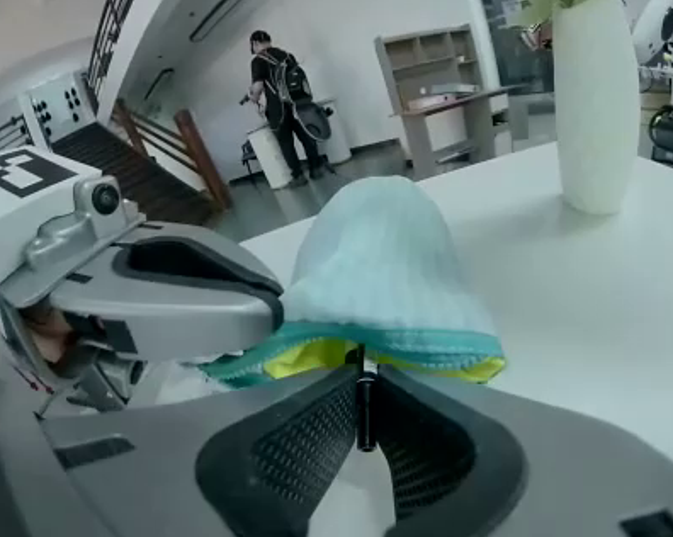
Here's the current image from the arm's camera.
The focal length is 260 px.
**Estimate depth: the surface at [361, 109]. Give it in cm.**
262.7 centimeters

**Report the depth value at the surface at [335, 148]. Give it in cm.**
286.5 centimeters

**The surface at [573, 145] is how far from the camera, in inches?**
5.9 inches

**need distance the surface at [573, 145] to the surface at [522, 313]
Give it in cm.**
15.8 centimeters

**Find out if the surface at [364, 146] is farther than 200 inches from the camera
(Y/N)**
N

